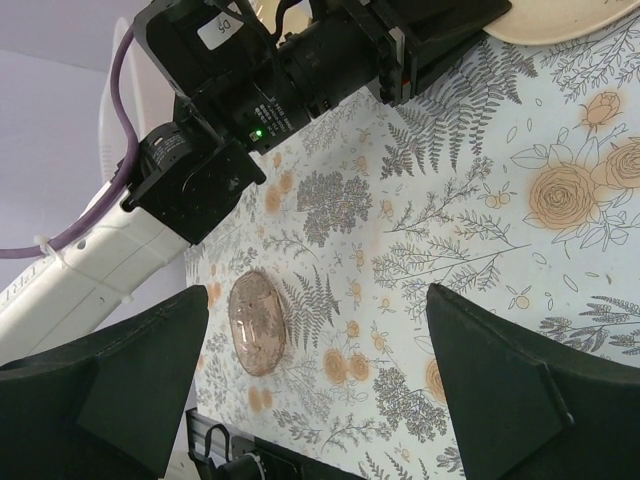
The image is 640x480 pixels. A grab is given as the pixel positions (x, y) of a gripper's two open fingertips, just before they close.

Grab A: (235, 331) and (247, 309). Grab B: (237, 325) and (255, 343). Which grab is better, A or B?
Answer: A

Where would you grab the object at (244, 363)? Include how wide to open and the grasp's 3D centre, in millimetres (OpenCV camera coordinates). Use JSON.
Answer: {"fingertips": [[253, 266], [255, 289]], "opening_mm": 34, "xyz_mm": [-97, 49, 581]}

